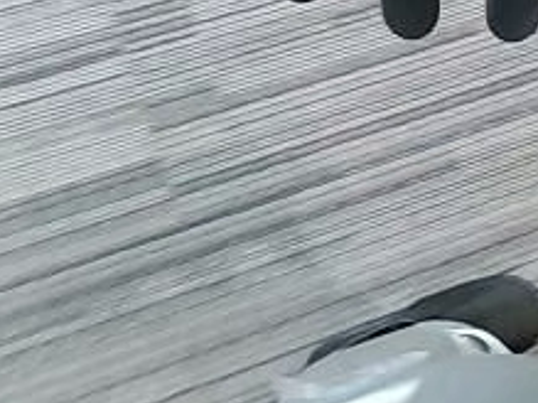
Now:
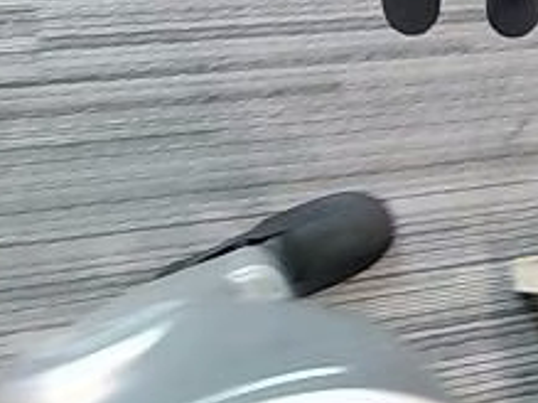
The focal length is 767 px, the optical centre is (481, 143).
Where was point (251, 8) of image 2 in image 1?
[357, 109]
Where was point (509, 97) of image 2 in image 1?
out of view
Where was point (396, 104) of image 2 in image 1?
[515, 169]
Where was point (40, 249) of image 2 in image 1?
[217, 388]
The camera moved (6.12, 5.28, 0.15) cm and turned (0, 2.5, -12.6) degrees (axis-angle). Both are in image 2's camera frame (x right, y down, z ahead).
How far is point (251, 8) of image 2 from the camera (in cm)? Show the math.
Same point in image 1: (357, 109)
Lens distortion: small
Corrected for the turn = (357, 109) rotated by (0, -2.5, 12.6) degrees = (333, 79)
Parallax in x = 333 - 251 = 82 px
Pixels from centre = 333 - 481 = -148 px
Depth = (focal length * move right - pixels from centre * move ahead) / parallax = (767 * 6.12 - (-148) * 0.15) / 82 = (4694.04 - (-22.2)) / 82 = 4716.24 / 82 = 57.5 cm
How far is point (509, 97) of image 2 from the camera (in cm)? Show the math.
Same point in image 1: out of view, so can't triangulate
Depth ~ 61.8 cm
